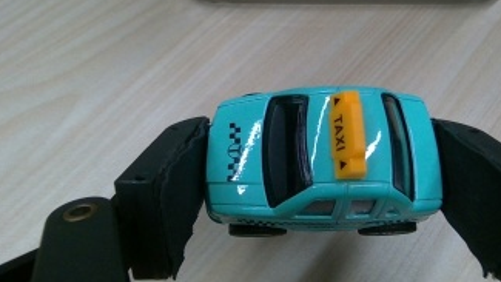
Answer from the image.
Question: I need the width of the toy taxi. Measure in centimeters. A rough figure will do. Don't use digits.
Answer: Four centimetres.

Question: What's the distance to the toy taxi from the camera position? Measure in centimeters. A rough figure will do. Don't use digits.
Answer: Eight centimetres.

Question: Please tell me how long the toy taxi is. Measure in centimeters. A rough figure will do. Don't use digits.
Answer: Six centimetres.

